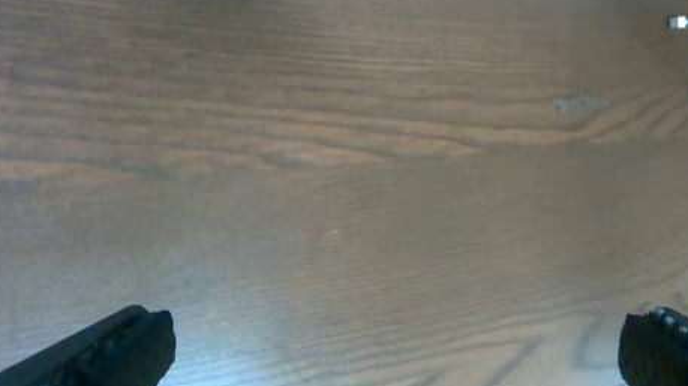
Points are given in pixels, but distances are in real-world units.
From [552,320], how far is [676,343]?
0.412 metres

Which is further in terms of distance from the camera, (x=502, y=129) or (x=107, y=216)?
(x=502, y=129)

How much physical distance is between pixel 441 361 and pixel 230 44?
303 mm

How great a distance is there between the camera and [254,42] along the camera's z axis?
377 mm

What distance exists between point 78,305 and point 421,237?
0.809 ft

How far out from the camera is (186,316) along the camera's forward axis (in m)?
0.342

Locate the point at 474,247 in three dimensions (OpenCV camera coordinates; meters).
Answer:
(0.117, 0.049, 0.429)

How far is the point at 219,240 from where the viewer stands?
354 millimetres

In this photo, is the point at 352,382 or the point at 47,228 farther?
the point at 352,382

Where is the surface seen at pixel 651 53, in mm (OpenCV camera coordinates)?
(382, -174, 555)

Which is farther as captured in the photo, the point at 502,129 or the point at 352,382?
the point at 502,129

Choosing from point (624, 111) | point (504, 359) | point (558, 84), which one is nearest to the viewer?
point (504, 359)

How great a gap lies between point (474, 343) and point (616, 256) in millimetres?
202

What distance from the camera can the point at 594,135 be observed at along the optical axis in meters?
0.501

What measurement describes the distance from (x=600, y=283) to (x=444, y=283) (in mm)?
191

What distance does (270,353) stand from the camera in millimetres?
358

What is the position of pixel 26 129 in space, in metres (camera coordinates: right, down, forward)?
(-0.194, -0.040, 0.320)

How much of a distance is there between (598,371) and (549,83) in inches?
11.70

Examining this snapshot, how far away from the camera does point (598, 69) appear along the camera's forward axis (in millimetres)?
516

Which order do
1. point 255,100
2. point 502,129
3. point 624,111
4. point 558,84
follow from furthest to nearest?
point 624,111, point 558,84, point 502,129, point 255,100

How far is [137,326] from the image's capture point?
96mm

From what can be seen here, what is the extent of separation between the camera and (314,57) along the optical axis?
1.289 ft

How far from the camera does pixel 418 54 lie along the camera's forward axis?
430 millimetres
